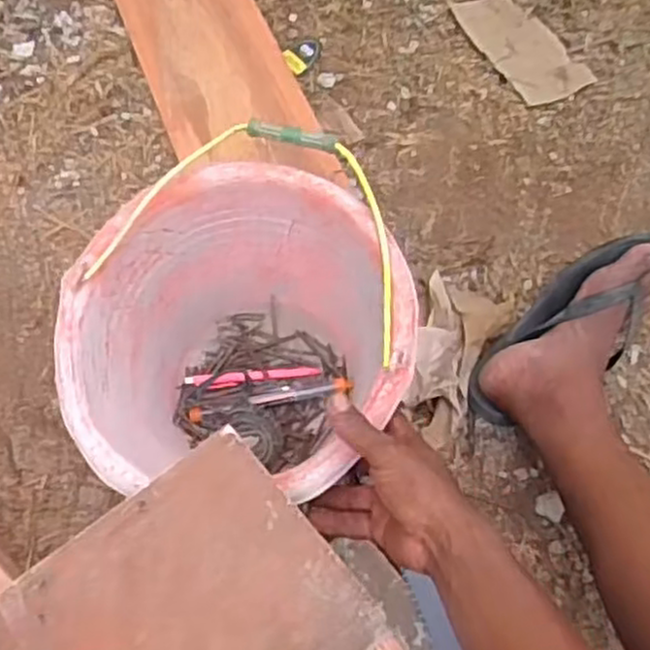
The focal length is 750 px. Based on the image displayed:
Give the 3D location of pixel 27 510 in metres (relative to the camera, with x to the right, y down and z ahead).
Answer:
(-0.297, 0.186, 0.743)

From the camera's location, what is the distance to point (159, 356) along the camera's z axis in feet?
2.476

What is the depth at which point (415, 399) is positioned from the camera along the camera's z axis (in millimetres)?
786

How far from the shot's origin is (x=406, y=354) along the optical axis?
0.588 m

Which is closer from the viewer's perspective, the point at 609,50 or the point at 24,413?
the point at 24,413

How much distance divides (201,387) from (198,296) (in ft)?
0.312

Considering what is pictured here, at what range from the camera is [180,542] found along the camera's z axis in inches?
20.71

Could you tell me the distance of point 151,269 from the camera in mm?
696

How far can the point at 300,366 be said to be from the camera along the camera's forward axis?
0.797 metres

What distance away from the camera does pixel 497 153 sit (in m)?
1.034

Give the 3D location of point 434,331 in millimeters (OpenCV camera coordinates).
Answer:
(117, 7, 808)

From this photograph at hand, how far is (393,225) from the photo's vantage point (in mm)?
957

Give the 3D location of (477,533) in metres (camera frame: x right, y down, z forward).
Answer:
(0.097, 0.132, 0.476)

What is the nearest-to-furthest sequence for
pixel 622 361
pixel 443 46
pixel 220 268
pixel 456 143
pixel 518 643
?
pixel 518 643
pixel 220 268
pixel 622 361
pixel 456 143
pixel 443 46

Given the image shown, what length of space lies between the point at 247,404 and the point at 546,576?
0.338m

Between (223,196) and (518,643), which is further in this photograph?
(223,196)

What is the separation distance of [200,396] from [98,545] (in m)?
0.258

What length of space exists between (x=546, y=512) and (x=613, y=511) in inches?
5.67

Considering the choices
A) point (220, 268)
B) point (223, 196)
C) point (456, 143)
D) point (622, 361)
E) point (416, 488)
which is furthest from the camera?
point (456, 143)

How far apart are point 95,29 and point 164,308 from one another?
584 mm

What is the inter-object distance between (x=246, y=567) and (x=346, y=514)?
94 millimetres

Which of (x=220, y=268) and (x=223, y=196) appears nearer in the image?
(x=223, y=196)

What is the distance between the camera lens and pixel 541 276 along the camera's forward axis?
3.019ft
